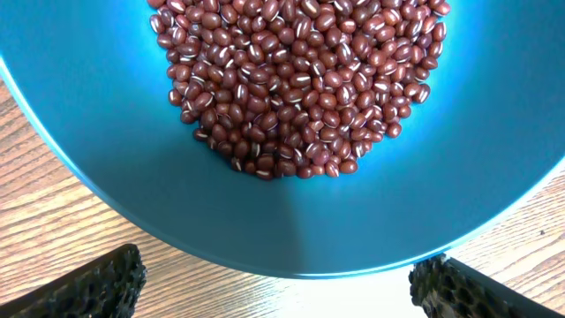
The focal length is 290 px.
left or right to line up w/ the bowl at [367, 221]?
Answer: right
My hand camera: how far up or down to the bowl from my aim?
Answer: up: 0.8 centimeters
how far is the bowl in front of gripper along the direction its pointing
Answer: 1.1 centimeters
